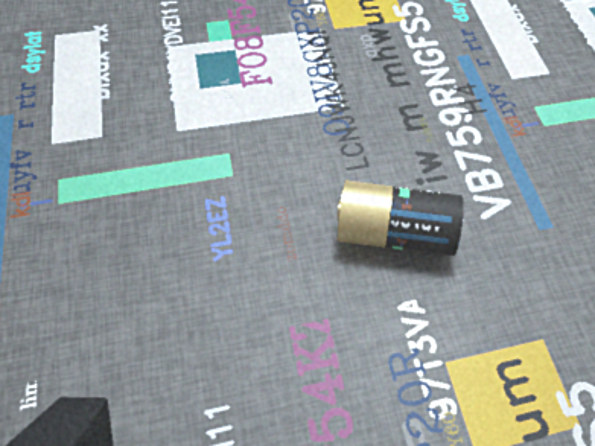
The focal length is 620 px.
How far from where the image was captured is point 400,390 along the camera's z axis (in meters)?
0.235

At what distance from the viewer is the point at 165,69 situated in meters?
0.330

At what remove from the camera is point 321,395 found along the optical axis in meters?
0.236

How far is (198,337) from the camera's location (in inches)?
9.85

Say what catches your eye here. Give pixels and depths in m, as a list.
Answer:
- battery (400, 218): 0.248 m

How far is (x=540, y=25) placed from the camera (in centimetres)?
34.4

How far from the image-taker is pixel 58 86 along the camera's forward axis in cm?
32.5
